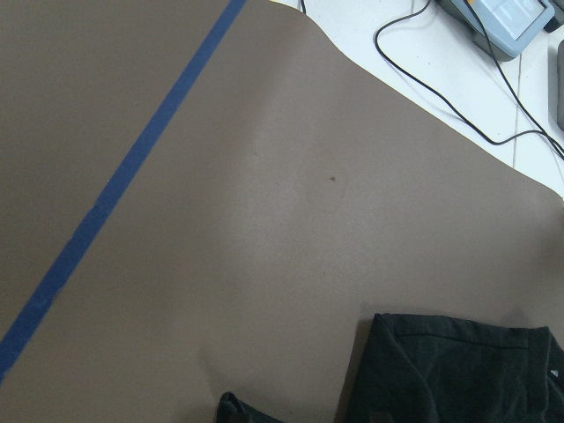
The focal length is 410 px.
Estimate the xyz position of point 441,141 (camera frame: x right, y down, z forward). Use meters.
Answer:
(0.140, -0.064, 0.360)

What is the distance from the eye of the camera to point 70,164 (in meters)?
0.23

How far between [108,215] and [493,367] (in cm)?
27.5

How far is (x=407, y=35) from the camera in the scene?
57.4 centimetres

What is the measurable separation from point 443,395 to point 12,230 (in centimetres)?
27.5

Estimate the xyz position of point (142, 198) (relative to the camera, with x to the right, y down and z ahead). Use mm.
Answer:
(-80, -9, 234)

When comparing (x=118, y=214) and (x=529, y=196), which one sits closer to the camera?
(x=118, y=214)

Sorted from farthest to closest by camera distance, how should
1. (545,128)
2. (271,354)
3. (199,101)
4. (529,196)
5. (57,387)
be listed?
1. (545,128)
2. (529,196)
3. (199,101)
4. (271,354)
5. (57,387)

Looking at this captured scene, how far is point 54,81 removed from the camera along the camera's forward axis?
0.775 ft

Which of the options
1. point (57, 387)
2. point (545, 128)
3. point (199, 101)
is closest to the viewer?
point (57, 387)

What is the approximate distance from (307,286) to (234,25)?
0.20 meters

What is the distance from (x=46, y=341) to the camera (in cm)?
19.3

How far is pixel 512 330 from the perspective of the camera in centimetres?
30.9

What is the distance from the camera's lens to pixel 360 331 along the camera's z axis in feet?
0.87

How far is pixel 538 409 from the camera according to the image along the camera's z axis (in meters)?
0.29

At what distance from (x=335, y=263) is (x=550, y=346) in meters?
0.19

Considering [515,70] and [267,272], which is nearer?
[267,272]

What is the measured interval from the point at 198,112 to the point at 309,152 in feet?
0.27

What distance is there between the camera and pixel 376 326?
0.27 metres

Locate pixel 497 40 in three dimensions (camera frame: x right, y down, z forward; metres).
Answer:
(0.324, -0.262, 0.615)

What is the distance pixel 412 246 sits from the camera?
1.004 feet

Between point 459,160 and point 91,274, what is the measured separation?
306mm

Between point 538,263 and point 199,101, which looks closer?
point 199,101
